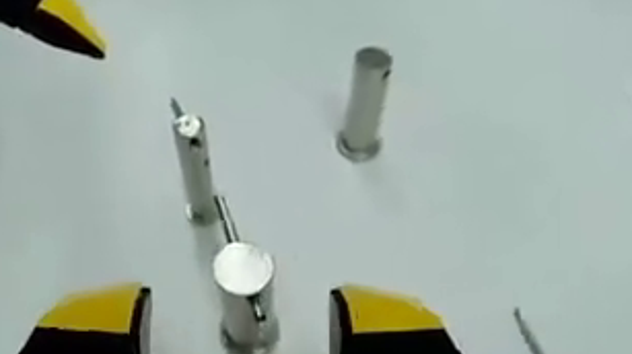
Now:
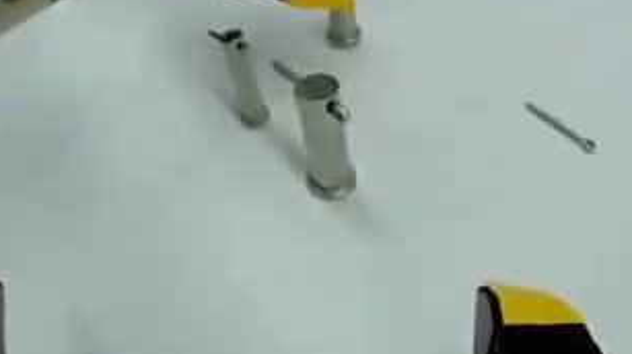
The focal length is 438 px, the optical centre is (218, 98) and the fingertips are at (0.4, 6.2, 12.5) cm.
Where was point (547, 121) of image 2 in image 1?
[528, 341]
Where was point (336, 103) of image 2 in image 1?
[263, 300]
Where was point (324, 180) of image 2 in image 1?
[237, 337]
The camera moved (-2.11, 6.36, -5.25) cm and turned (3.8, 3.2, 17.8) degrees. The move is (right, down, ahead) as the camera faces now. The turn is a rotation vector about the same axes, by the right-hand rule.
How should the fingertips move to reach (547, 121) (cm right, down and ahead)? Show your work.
Match in image 1: (528, 341)
Lens distortion: too large to triangulate
Depth ~ 19.9 cm
Right of the camera ~ 18.9 cm
Down from the camera ~ 1.3 cm
From the fingertips = (right, down, depth) - fingertips = (18.9, 1.3, 19.9) - (0.4, 6.2, 12.5) = (18.5, -4.9, 7.4) cm
Would the fingertips close on that exact spot? no
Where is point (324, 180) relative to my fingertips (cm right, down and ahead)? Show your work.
Match in image 1: (237, 337)
Lens distortion: too large to triangulate
Depth ~ 20.8 cm
Right of the camera ~ 5.2 cm
Down from the camera ~ 4.0 cm
From the fingertips = (right, down, depth) - fingertips = (5.2, 4.0, 20.8) - (0.4, 6.2, 12.5) = (4.8, -2.2, 8.3) cm
Would the fingertips close on that exact spot? no
